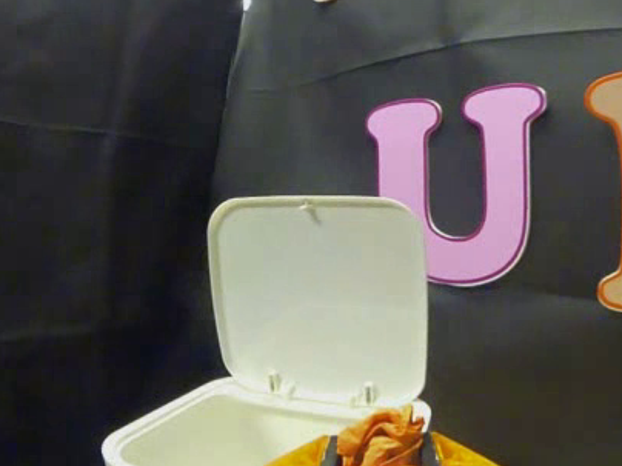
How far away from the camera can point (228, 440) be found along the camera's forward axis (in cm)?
38.9

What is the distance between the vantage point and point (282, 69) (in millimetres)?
974

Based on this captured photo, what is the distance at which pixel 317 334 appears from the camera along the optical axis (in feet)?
1.322

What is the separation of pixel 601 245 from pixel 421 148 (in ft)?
0.985

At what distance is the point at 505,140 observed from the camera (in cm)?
60.7

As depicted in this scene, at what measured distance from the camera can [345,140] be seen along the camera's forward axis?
2.698 ft

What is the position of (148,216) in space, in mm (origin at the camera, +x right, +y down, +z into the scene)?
(-320, -41, 965)

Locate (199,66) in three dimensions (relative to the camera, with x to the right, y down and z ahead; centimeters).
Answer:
(-25.3, -41.7, 105.4)

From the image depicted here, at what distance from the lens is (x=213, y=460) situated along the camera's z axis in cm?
36.5

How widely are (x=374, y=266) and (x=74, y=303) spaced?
0.675 meters

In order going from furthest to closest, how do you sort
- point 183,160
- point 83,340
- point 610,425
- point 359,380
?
point 183,160 → point 83,340 → point 610,425 → point 359,380

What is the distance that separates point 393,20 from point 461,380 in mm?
648

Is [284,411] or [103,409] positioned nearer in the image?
[284,411]

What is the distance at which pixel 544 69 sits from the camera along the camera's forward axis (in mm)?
564

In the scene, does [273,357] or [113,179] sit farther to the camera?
[113,179]

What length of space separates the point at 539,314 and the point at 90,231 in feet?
2.494

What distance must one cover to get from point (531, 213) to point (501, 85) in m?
0.198

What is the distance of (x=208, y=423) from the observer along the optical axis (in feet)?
1.230

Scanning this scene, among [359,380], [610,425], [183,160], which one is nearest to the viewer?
[359,380]

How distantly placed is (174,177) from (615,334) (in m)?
0.857

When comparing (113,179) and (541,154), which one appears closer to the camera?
(541,154)

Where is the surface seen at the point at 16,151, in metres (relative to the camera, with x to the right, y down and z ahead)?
(-0.519, -0.166, 0.769)

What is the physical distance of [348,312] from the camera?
15.39 inches
